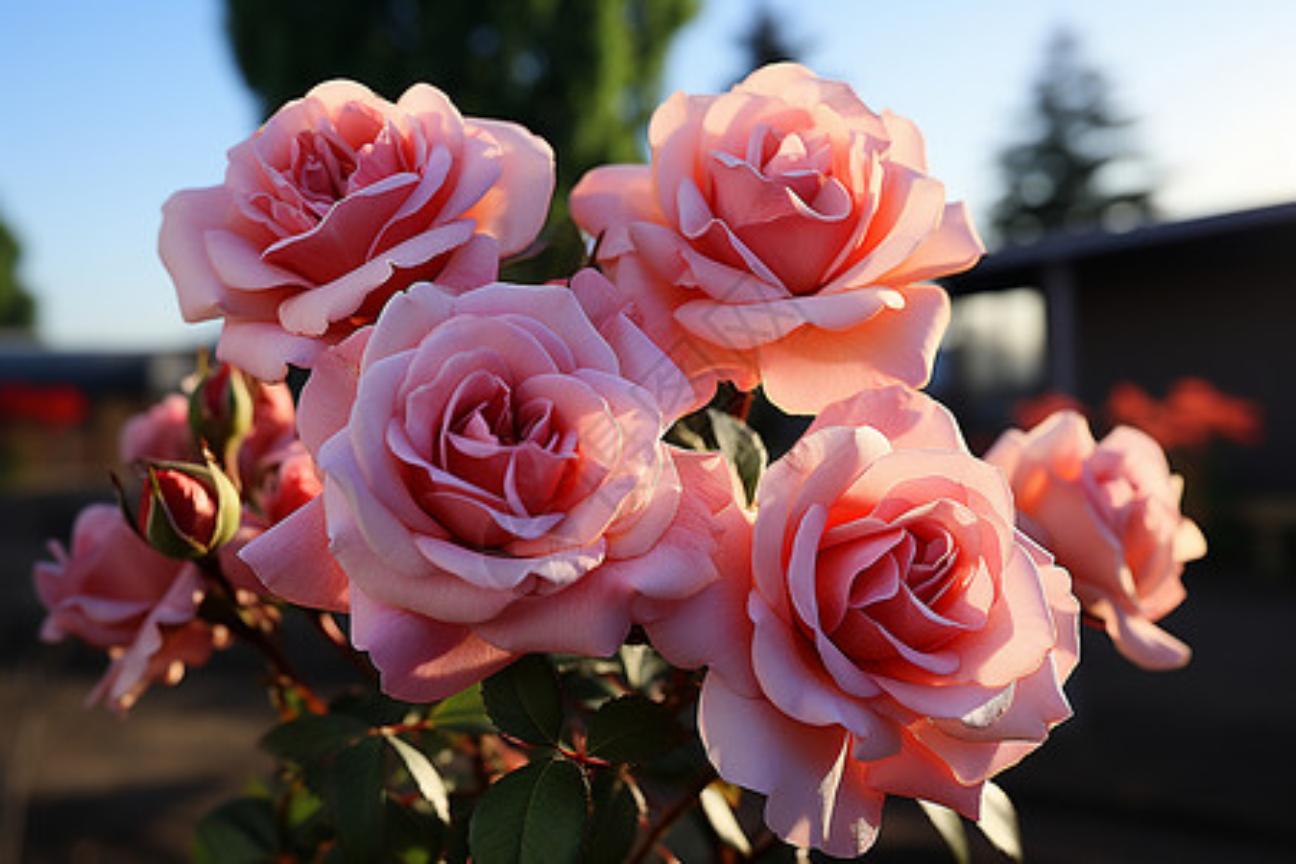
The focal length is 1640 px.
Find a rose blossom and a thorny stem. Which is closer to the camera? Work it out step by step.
Rose blossom: at (496, 485), depth ≈ 30.9 cm
Thorny stem: at (260, 640), depth ≈ 41.0 cm
Compare the depths: 30.9 < 41.0
Answer: rose blossom
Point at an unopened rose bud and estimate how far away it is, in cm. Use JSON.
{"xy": [223, 410], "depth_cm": 41.1}
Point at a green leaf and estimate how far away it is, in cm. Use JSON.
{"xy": [312, 738], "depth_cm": 39.9}
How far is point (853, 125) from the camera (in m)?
0.37
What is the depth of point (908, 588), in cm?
32.0
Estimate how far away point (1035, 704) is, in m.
0.32
